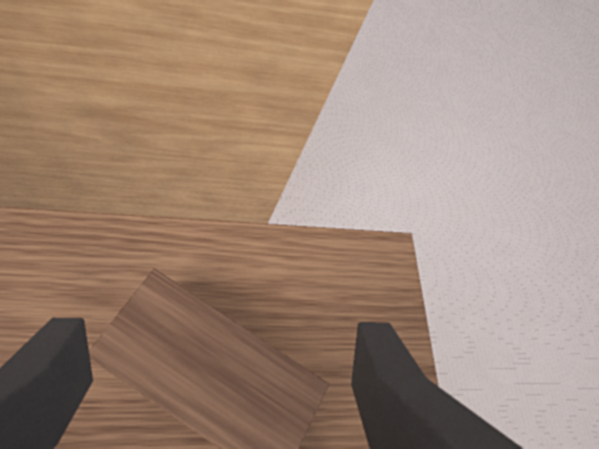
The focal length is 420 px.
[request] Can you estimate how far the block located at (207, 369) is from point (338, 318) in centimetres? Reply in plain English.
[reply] The estimated distance from the block located at (207, 369) to point (338, 318) is 10.7 cm.
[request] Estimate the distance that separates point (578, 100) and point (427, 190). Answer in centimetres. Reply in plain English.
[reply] Measured in 3D, the distance from point (578, 100) to point (427, 190) is 99.9 cm.
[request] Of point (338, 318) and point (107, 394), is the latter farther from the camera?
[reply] No.
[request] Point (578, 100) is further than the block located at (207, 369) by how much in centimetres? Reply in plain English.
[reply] Behind the block located at (207, 369), at a greater camera distance, sits point (578, 100), by 179.4 cm.
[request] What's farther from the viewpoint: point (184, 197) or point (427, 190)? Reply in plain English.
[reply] Between point (184, 197) and point (427, 190), the more distant from the lens is point (427, 190).
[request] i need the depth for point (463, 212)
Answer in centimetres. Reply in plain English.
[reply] From the viewpoint of this photo, point (463, 212) is 154.8 cm away.
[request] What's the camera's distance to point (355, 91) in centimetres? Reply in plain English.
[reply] Relative to the camera, point (355, 91) sits at a depth of 166.2 cm.
